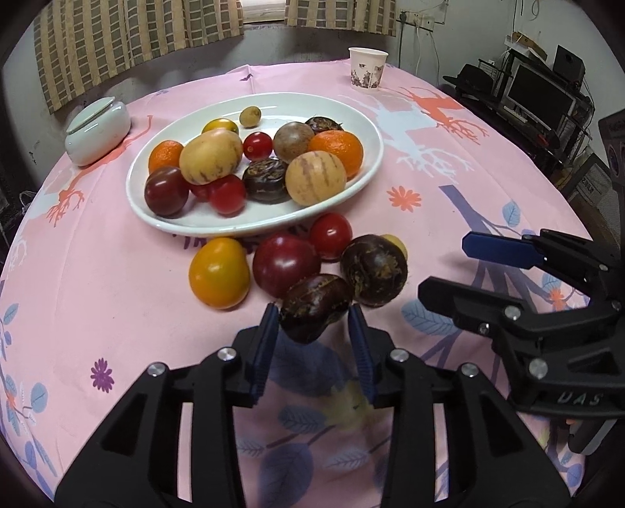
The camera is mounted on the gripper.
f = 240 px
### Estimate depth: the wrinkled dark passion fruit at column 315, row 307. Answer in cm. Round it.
11 centimeters.

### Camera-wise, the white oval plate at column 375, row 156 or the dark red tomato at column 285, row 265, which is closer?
The dark red tomato.

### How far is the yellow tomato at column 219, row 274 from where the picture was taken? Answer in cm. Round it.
13 centimeters.

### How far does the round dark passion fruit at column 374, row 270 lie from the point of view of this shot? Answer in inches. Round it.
5 inches.

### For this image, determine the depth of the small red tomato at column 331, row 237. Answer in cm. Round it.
15 centimeters.

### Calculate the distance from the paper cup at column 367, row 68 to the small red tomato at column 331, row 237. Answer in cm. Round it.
36 centimeters.

